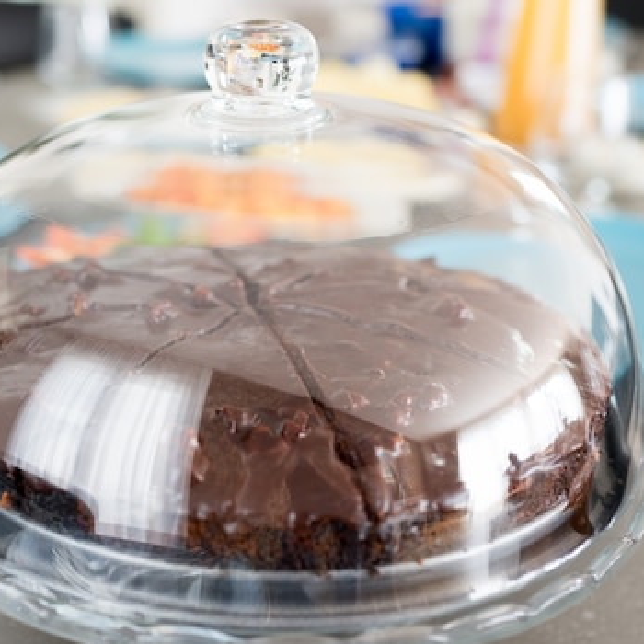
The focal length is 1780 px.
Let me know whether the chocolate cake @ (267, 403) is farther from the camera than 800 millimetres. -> Nope
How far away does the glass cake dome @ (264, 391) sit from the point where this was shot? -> 656 millimetres
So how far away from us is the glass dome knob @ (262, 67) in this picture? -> 715 millimetres
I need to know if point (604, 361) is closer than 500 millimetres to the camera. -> Nope
